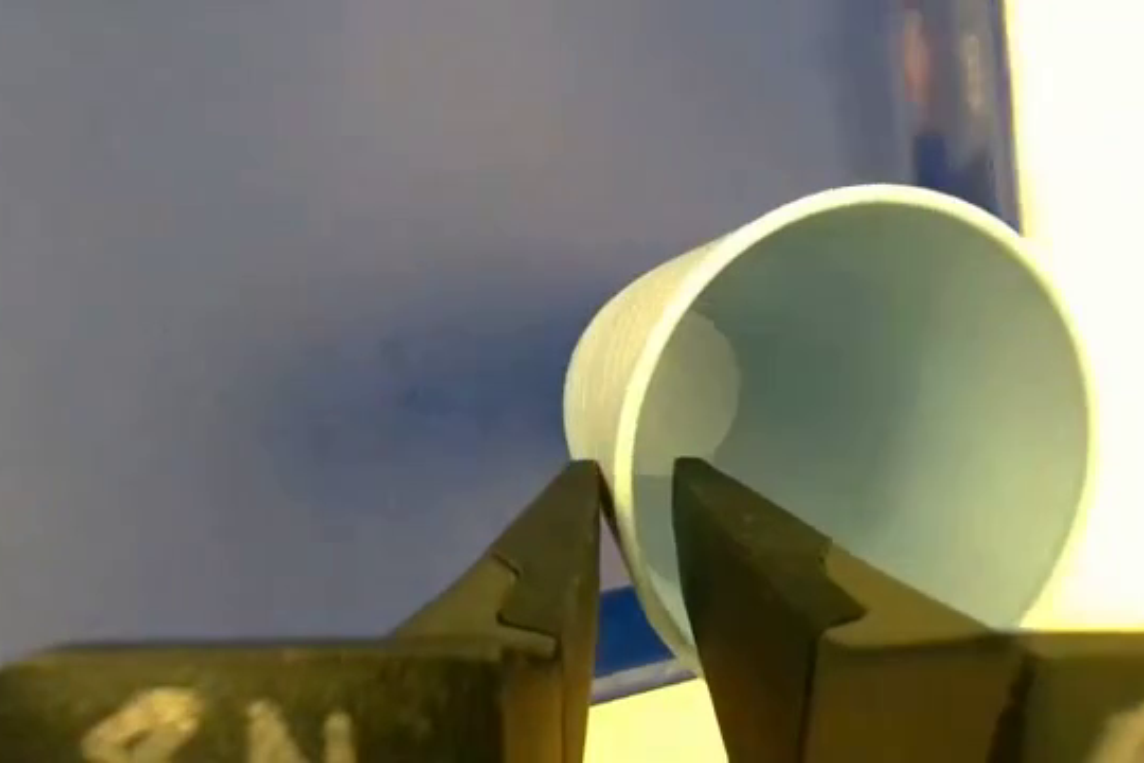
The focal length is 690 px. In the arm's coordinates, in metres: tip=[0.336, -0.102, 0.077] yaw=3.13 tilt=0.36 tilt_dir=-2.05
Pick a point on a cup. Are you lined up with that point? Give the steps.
Cup: at (839, 357)
Spot straight below the gripper: (565, 438)
Gap right in the image ≈ 0.049 m
Gap up in the image ≈ 0.024 m
Image right, in the arm's axes = (cos(yaw), sin(yaw)) = (cos(3.13), sin(3.13)) = (-1.000, 0.012)
Image up, in the arm's axes = (-sin(yaw), cos(yaw)) = (-0.012, -1.000)
Move = gap right × image right + gap up × image up = 0.049 × (-1.000, 0.012) + 0.024 × (-0.012, -1.000) = (-0.049, -0.023) m
Goal = tip + move = (0.336, -0.102) + (-0.049, -0.023) = (0.287, -0.125) m
Length of the move = √((-0.049)² + (-0.023)²) = 0.054 m
Lined up (within 0.02 m)? 0.054 ≥ 0.02, so no
